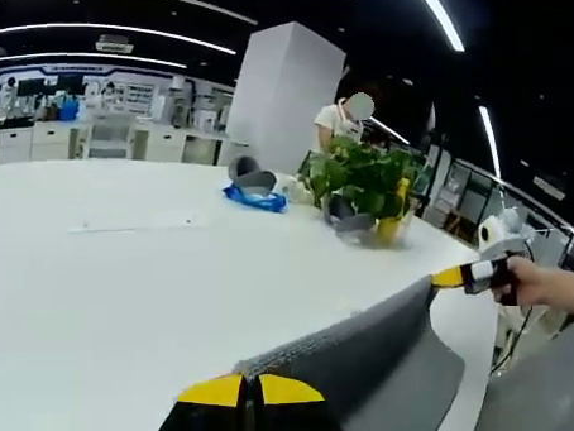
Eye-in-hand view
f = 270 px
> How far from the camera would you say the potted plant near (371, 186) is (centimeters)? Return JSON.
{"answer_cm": 73.8}
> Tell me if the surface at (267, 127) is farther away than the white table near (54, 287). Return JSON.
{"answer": true}
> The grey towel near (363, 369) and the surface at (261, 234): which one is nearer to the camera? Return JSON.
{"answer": "grey towel near (363, 369)"}
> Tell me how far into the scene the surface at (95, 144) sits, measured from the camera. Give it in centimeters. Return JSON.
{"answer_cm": 204.4}
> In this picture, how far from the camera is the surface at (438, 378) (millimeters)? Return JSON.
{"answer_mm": 265}
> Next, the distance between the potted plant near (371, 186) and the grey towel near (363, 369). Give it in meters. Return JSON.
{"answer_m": 0.607}
